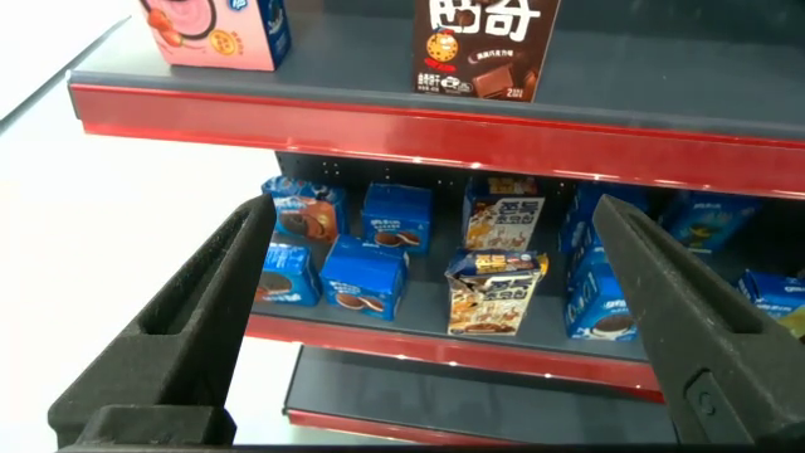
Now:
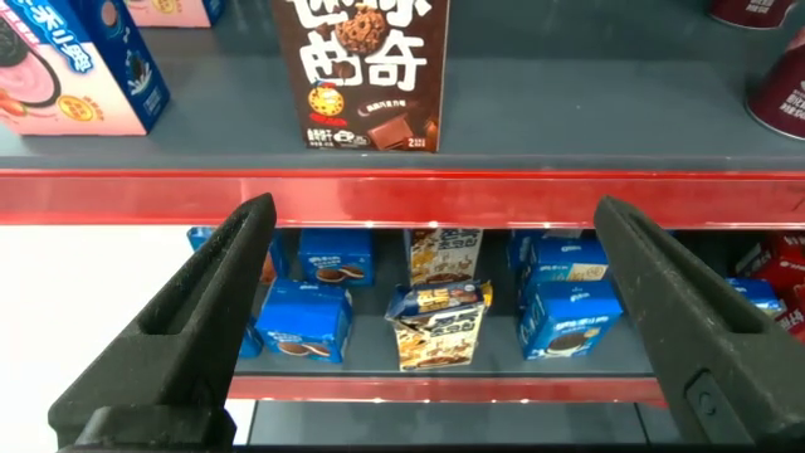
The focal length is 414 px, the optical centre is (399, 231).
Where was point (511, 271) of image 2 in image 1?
[562, 254]
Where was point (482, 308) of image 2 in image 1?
[537, 276]
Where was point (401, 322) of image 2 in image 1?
[460, 280]
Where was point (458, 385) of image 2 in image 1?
[502, 354]
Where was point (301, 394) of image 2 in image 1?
[351, 344]
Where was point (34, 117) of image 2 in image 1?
[187, 48]
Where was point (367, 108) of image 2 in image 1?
[477, 56]
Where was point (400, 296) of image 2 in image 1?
[461, 256]
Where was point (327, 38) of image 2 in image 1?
out of view
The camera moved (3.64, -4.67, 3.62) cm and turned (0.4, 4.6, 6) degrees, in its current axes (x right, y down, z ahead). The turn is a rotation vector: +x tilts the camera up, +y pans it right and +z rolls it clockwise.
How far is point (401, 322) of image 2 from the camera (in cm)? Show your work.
In image 1: (460, 280)
Lens distortion: small
Corrected for the turn = (460, 280) rotated by (-0.4, -4.6, -6) degrees = (431, 278)
Parallax in y = 278 - 322 = -44 px
Pixels from centre = 278 - 231 = 47 px
Depth = (focal length * move down - pixels from centre * move ahead) / parallax = (414 * (-4.67) - 47 * 3.62) / (-44) = (-1933.38 - 170.14) / (-44) = -2103.52 / (-44) = 47.8 cm
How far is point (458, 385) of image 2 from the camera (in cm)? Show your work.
In image 1: (502, 354)
Lens distortion: small
Corrected for the turn = (502, 354) rotated by (-0.4, -4.6, -6) degrees = (480, 345)
Parallax in y = 345 - 385 = -40 px
Pixels from centre = 345 - 231 = 114 px
Depth = (focal length * move down - pixels from centre * move ahead) / parallax = (414 * (-4.67) - 114 * 3.62) / (-40) = (-1933.38 - 412.68) / (-40) = -2346.06 / (-40) = 58.7 cm
